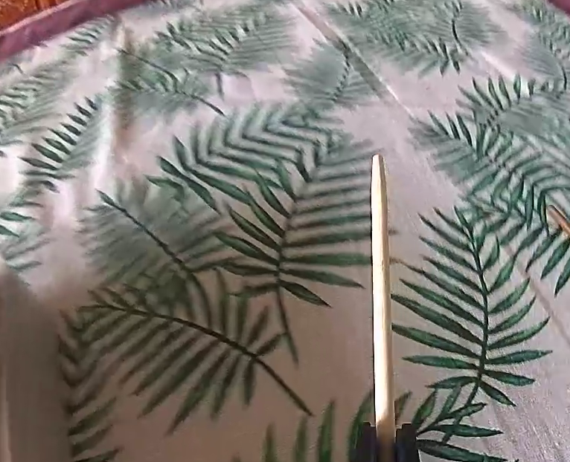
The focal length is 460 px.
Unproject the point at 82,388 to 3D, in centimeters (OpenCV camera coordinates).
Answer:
(-9.9, 6.8, 19.4)

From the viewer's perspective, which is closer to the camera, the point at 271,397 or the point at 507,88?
the point at 271,397

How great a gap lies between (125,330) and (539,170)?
0.256 meters

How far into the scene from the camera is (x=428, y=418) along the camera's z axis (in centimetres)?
16.8

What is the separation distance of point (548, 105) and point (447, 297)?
20.7 centimetres

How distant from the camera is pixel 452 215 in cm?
23.6

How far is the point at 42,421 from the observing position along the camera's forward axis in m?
0.159

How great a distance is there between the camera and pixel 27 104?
37.3cm

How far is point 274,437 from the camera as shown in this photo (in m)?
0.171

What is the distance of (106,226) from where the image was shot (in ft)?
0.837

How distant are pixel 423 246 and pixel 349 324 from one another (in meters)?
0.059

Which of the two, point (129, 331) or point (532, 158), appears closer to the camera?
point (129, 331)

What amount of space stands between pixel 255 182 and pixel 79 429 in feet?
0.527

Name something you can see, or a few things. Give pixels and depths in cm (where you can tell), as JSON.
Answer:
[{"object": "leaf-print tablecloth", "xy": [209, 205], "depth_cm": 25.6}, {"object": "white tray", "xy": [7, 339], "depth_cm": 15.7}, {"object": "pale chopstick", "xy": [382, 293]}]

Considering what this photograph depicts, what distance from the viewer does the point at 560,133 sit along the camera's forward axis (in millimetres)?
282

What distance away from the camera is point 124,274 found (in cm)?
23.2

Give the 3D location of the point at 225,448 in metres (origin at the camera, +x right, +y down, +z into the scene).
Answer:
(-0.027, 0.086, 0.170)

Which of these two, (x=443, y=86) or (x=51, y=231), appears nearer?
(x=51, y=231)
